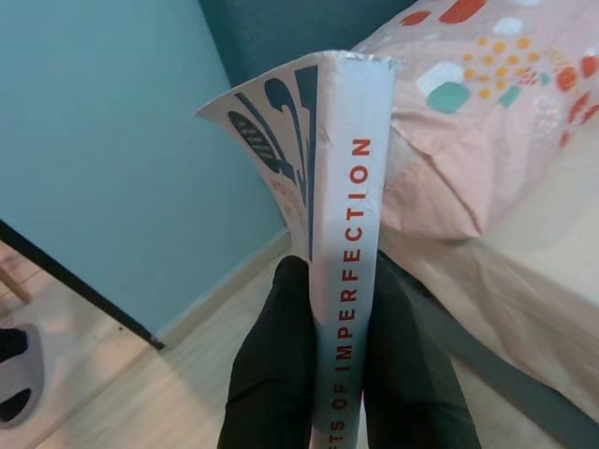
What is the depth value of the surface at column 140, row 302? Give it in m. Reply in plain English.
From the viewpoint of this photo, the surface at column 140, row 302 is 0.864 m away.
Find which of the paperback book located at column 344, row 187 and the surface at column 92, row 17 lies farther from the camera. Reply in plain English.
Between the paperback book located at column 344, row 187 and the surface at column 92, row 17, the object deeper in the scene is the surface at column 92, row 17.
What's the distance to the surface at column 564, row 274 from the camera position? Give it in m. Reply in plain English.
The distance from the camera to the surface at column 564, row 274 is 0.454 m.
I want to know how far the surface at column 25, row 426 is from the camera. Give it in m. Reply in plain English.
The surface at column 25, row 426 is at a depth of 0.950 m.
